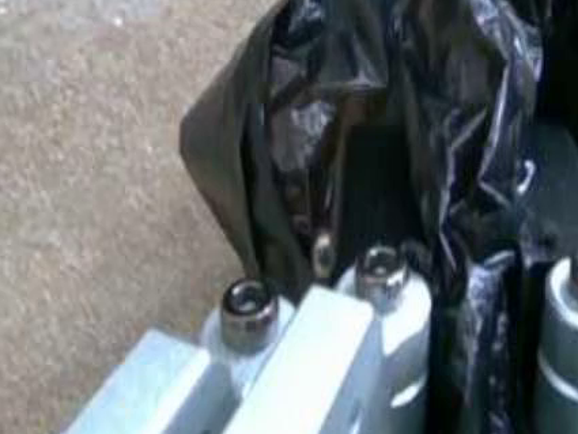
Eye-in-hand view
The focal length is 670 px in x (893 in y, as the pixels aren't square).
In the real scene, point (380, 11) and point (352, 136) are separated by 0.9 in, point to point.
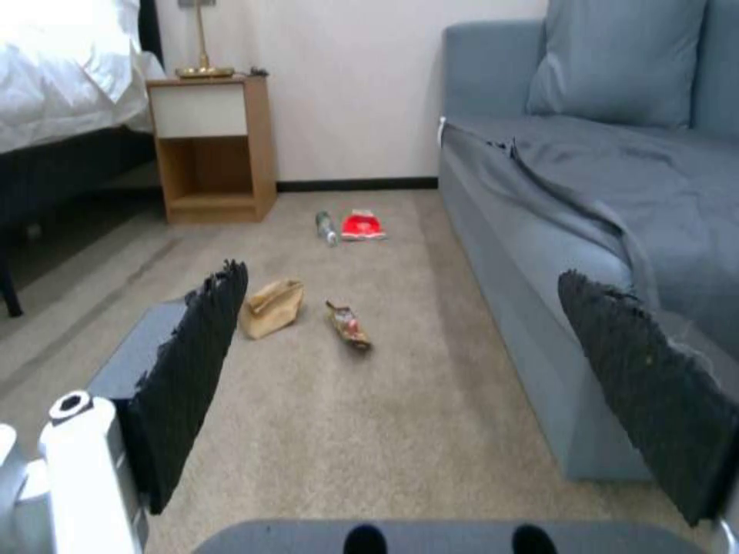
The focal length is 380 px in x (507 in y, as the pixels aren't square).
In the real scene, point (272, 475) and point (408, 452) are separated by 9.0 in, point to point.
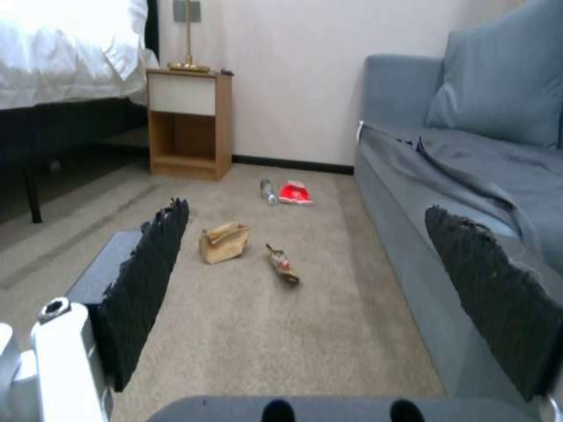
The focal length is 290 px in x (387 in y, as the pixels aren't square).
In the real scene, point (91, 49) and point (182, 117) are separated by 27.1 in, point to point.
